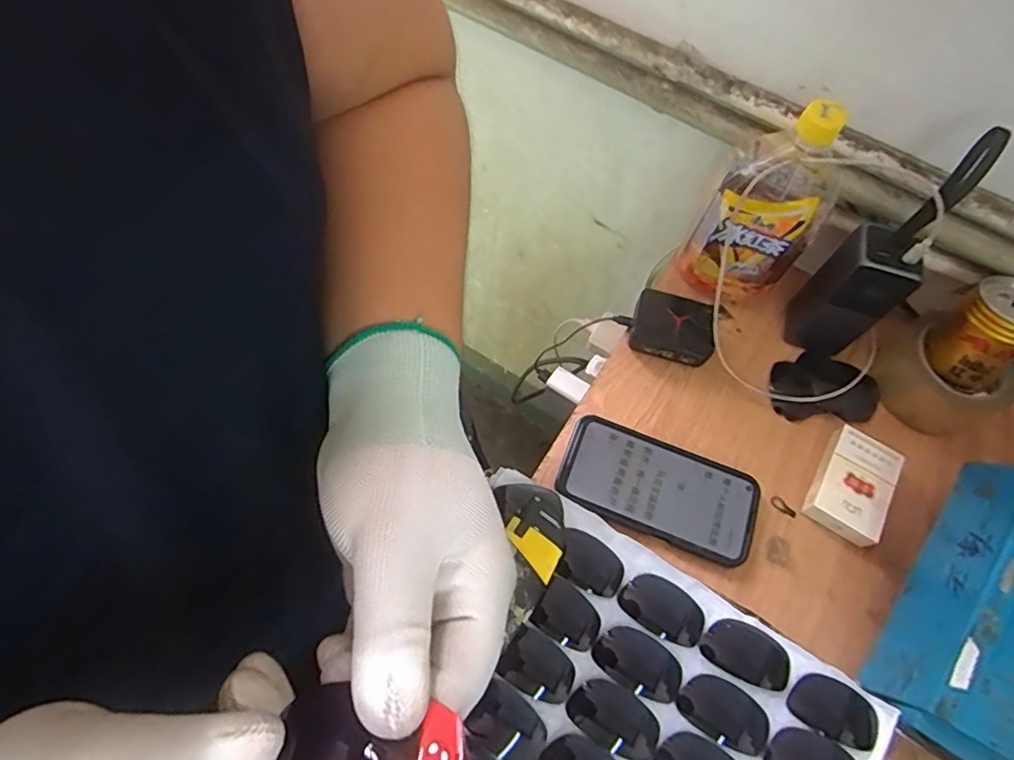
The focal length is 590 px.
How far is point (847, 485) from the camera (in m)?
0.497
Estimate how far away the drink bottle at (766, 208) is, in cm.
51.2
